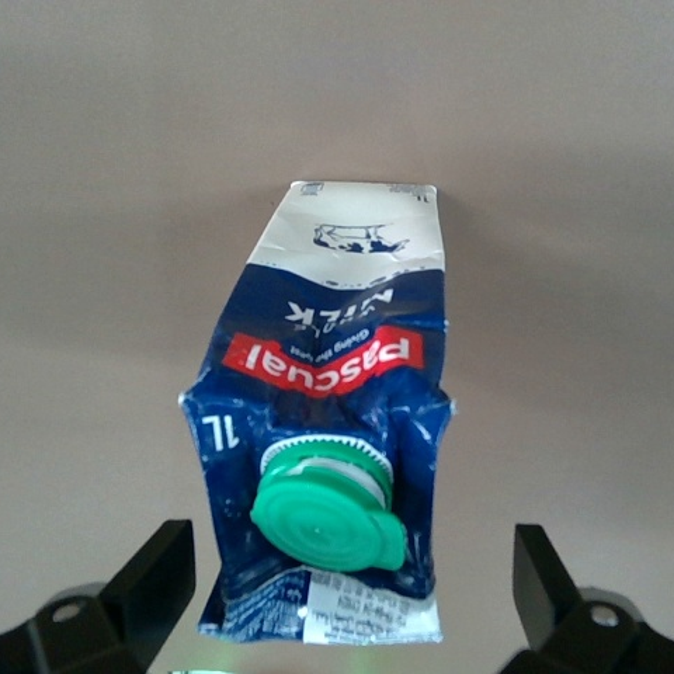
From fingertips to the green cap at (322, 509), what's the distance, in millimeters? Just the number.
58
